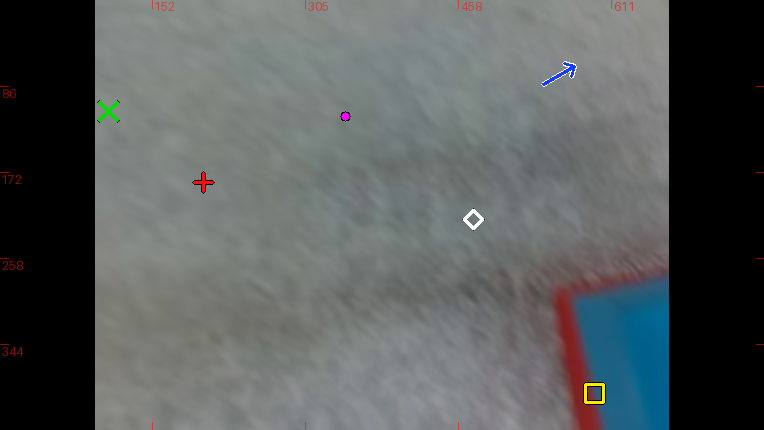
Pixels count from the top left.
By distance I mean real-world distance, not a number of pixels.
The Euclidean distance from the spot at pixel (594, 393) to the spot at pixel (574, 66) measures 0.075 m.
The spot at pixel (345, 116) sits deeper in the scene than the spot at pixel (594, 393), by 0.042 m.
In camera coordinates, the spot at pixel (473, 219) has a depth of 0.210 m.
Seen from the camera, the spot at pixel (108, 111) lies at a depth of 0.221 m.
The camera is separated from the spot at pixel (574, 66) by 0.211 m.
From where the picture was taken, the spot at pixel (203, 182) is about 0.217 m away.
